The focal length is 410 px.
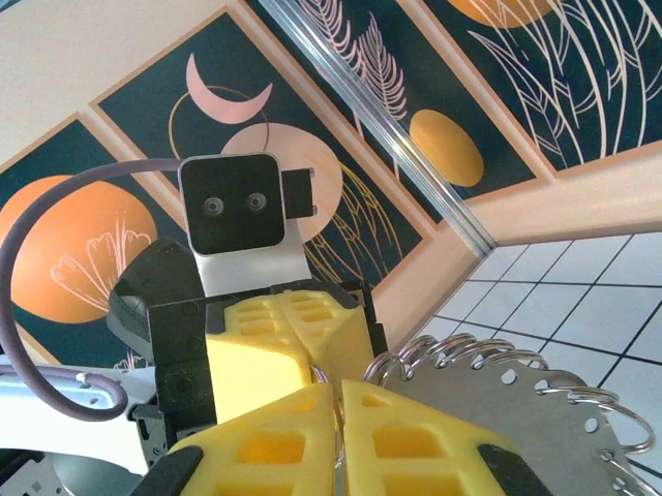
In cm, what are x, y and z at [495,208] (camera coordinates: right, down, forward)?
(32.3, -8.6, 79.6)

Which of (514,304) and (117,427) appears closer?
(117,427)

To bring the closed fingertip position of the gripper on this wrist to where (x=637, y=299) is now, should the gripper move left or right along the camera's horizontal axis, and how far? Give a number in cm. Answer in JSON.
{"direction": "right", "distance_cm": 34.8}

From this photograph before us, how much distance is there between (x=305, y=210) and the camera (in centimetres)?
19.3

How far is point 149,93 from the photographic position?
75.4cm

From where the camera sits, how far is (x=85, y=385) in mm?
301

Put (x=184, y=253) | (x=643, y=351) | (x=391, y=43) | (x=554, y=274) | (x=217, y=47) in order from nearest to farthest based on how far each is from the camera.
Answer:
(x=184, y=253) < (x=643, y=351) < (x=554, y=274) < (x=391, y=43) < (x=217, y=47)

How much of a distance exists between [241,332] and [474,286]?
0.722m

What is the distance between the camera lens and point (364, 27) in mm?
703

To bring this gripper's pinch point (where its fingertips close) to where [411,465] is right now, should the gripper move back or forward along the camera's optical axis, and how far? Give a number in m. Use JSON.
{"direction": "back", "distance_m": 0.034}

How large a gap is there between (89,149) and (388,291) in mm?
626

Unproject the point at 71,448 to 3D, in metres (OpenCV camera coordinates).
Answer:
(-0.187, 0.142, 0.292)

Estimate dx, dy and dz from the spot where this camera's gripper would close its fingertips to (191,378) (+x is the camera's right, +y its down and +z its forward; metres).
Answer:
(-0.060, 0.018, 0.076)

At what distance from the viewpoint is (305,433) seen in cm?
6.9

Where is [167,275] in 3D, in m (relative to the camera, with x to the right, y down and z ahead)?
(-0.098, 0.014, 0.244)

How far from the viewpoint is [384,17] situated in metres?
0.650

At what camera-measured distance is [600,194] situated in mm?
583

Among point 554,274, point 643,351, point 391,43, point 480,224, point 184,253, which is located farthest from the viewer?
point 480,224

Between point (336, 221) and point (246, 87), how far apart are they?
0.318 metres

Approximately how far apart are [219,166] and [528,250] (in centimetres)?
69.3

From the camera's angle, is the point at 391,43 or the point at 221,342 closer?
the point at 221,342

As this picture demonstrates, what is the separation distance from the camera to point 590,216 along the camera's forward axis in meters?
0.627

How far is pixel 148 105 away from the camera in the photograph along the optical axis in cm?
75.3

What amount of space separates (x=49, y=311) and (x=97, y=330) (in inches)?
3.32

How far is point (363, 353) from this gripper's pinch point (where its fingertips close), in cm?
3.5

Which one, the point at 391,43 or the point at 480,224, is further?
the point at 480,224

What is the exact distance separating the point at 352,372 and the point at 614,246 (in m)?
0.593
